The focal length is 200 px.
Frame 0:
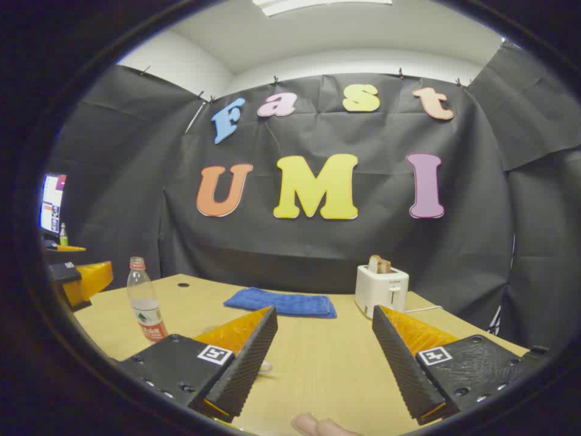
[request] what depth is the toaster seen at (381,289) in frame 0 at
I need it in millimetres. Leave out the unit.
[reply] 470
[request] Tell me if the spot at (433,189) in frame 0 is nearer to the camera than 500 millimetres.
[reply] nope
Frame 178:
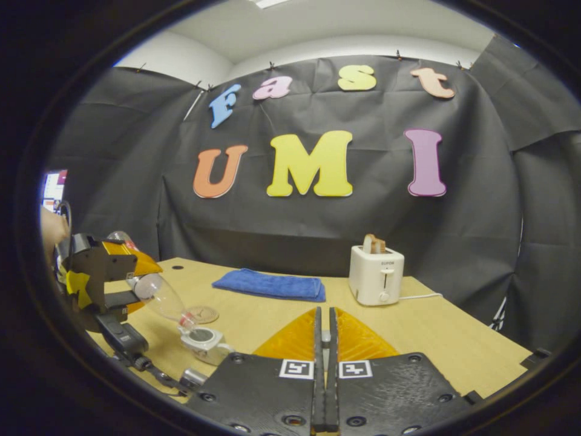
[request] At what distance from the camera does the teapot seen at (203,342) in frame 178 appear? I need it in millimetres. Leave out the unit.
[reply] 214
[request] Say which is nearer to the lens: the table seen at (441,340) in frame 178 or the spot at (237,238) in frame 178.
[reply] table seen at (441,340) in frame 178
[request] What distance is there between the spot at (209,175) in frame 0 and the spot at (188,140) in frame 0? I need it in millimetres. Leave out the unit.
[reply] 333
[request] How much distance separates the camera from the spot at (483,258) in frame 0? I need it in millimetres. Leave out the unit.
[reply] 487
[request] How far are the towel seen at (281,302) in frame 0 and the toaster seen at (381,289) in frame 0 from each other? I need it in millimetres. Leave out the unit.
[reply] 348
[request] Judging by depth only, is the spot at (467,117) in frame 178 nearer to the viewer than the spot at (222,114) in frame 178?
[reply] yep
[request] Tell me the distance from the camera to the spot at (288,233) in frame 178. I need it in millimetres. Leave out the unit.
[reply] 798
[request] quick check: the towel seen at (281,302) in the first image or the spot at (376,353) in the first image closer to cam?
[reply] spot at (376,353) in the first image
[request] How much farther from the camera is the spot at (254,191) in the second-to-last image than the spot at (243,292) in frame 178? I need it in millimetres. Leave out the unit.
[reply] 329
